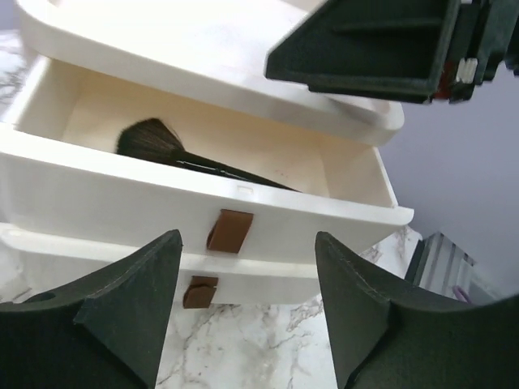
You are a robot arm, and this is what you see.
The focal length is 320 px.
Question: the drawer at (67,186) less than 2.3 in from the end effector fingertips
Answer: Nope

